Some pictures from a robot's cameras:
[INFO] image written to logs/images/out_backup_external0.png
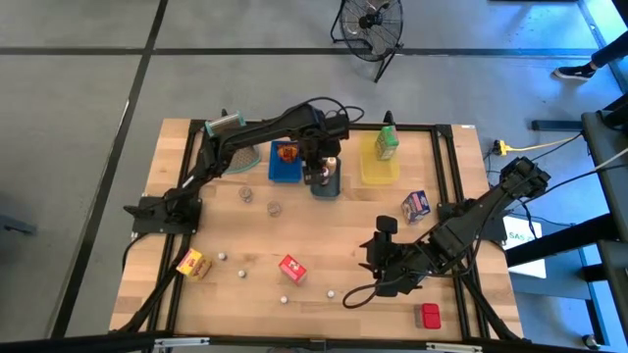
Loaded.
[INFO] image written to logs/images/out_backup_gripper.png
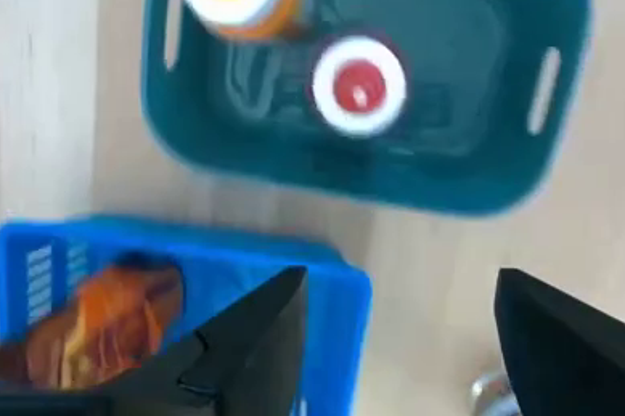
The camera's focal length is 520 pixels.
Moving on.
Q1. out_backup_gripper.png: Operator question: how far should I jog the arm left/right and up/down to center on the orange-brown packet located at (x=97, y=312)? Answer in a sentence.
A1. Pointing the fingers straight at the orange-brown packet located at (x=97, y=312) calls for a shift of 108 millimetres to the left and 53 millimetres down.

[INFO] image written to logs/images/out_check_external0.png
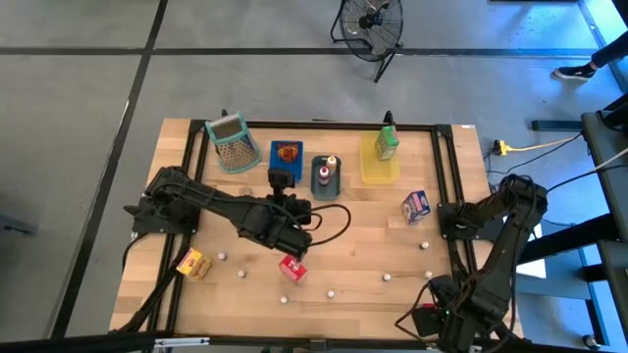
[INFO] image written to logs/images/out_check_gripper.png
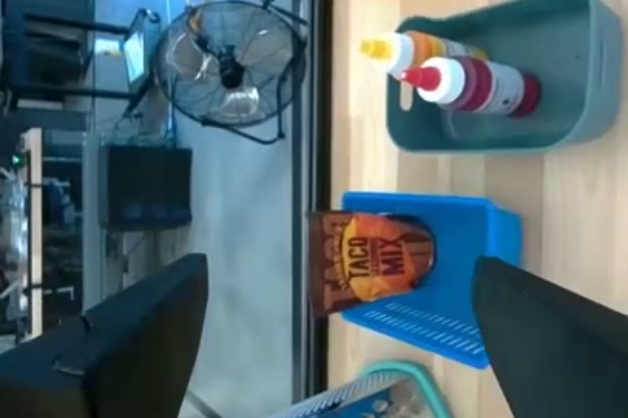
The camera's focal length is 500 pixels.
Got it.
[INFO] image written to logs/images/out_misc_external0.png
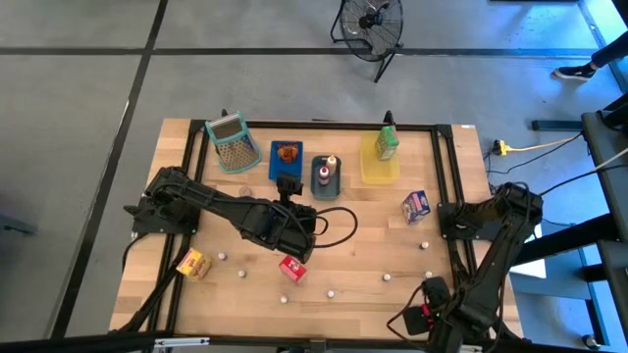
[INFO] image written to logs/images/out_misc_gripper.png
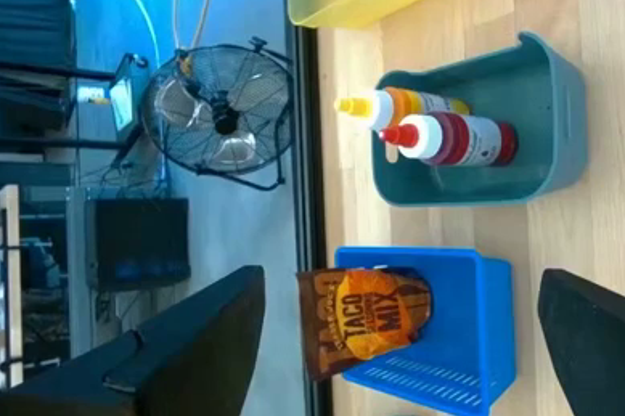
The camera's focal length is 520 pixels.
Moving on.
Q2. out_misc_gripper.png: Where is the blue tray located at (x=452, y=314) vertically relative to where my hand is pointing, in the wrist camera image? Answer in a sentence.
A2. According to the wrist camera, the blue tray located at (x=452, y=314) sits relative to the claw's center line at 178 millimetres down.

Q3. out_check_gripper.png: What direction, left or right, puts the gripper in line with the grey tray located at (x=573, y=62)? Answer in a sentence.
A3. The side of the gripper that the grey tray located at (x=573, y=62) is on is the right.

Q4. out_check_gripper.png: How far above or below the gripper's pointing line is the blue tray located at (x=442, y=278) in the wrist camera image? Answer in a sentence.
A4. Measured in the wrist cam image, the blue tray located at (x=442, y=278)'s vertical distance from the end effector's aim line is 159 millimetres down.

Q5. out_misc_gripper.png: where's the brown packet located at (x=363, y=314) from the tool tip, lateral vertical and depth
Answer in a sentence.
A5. Getting the fingertips onto the brown packet located at (x=363, y=314) requires moving 2 millimetres to the left, 167 millimetres down and 255 millimetres forward.

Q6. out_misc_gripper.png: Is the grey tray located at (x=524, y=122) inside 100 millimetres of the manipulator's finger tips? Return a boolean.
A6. false

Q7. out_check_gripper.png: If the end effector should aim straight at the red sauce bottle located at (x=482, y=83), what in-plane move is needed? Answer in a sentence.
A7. In its own frame, the gripper should go toward the red sauce bottle located at (x=482, y=83) by 108 millimetres to the right and 11 millimetres up.

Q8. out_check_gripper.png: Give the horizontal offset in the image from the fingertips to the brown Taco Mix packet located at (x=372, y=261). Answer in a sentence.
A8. The lateral move that lines the hand up with the brown Taco Mix packet located at (x=372, y=261) is 54 millimetres to the right.

